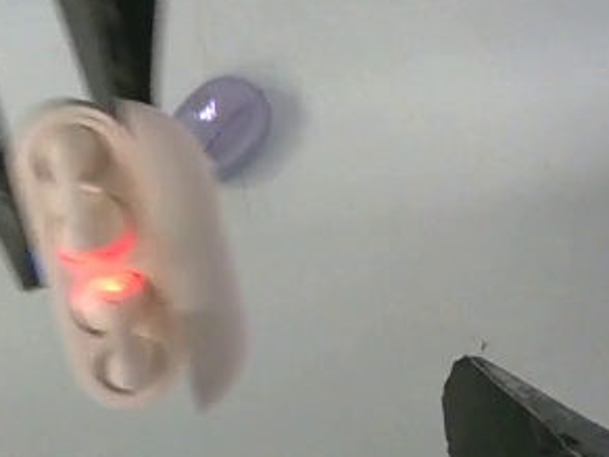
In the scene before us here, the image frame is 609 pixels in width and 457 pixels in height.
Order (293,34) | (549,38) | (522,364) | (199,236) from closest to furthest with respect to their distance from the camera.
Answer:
(199,236) < (522,364) < (293,34) < (549,38)

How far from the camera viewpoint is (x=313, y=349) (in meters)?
0.475

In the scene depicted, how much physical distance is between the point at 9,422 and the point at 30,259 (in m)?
0.267

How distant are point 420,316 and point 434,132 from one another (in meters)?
0.112

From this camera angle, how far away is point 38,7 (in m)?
0.509

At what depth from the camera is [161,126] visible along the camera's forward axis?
0.572 ft

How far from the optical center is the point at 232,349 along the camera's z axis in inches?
6.94

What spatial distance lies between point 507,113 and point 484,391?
439 millimetres

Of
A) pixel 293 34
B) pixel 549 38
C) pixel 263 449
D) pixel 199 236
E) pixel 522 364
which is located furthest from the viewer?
pixel 549 38

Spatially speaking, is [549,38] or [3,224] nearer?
[3,224]

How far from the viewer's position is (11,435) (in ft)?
1.398

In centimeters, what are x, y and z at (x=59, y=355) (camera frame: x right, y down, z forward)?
(-12.5, 6.5, 44.4)

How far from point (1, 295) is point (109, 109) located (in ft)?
0.963

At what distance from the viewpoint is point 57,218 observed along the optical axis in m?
0.175

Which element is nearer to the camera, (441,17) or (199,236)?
(199,236)

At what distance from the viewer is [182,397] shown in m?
0.450

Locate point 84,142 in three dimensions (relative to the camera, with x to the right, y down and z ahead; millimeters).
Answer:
(-44, -17, 177)

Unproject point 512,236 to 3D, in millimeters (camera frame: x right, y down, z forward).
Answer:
(116, 5, 523)

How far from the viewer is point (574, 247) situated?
529 mm

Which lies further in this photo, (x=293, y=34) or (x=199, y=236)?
(x=293, y=34)

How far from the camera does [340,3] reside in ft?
1.819

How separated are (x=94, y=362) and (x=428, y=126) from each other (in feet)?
1.252

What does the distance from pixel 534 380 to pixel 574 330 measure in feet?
0.128
